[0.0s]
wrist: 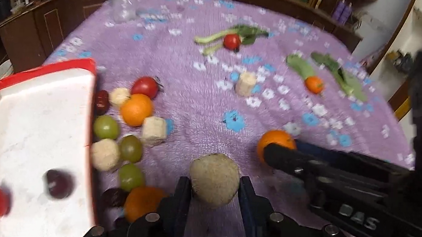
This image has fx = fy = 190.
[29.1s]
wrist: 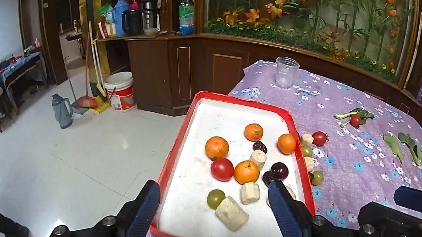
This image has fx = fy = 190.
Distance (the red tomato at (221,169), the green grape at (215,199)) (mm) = 47
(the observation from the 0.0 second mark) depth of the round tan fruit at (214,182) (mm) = 110
